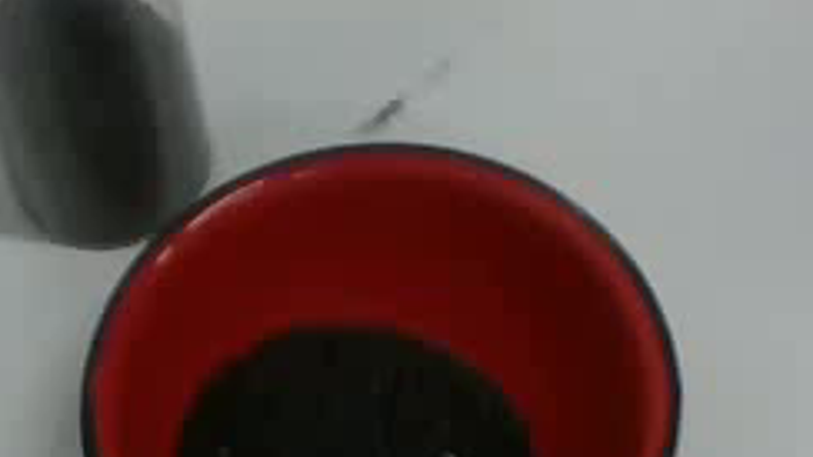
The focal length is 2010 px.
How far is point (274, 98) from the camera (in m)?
0.641
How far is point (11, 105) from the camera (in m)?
0.560
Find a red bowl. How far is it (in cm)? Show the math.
Position in the image: (441, 245)
Edges: (84, 408), (678, 408)
Apparent span = 678 - 84 = 594 px
True span ≈ 15.1 cm
Depth = focal length * true span / apparent span = 2010 * 15.1 / 594 = 51.1 cm
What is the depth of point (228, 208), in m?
0.551
